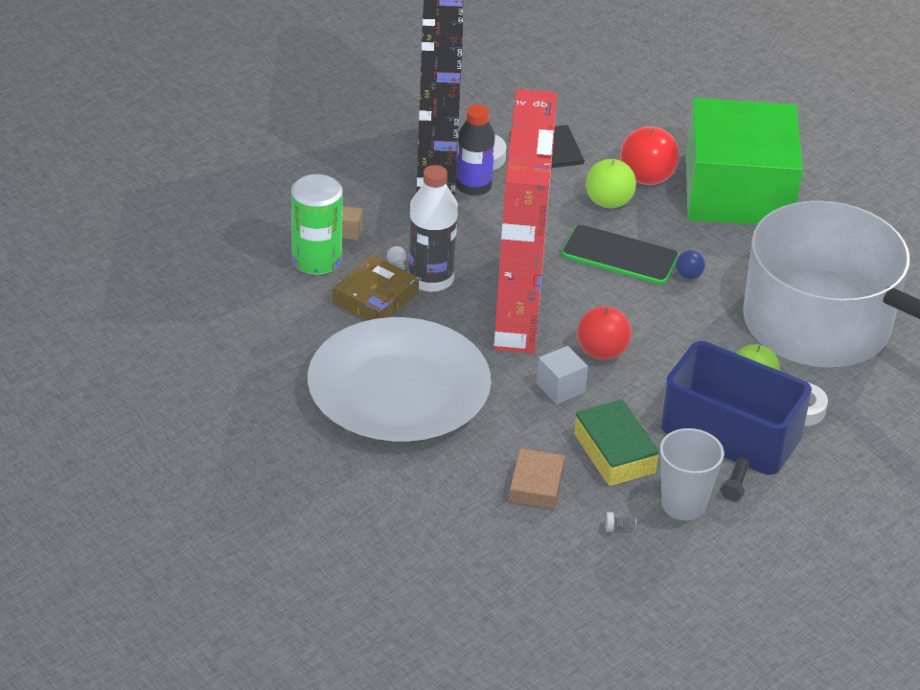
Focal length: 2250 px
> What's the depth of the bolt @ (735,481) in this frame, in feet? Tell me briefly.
Estimated at 8.7 ft.
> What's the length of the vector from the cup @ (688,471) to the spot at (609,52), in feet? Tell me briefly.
3.2 ft or so.
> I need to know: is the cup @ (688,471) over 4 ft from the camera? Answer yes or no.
yes
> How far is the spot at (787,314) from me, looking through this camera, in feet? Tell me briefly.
9.3 ft from the camera.
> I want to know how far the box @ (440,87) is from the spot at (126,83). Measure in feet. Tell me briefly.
Somewhere around 1.9 ft.
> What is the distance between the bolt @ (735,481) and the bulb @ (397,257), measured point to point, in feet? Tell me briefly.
Looks like 1.9 ft.
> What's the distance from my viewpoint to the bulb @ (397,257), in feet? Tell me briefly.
About 9.7 ft.
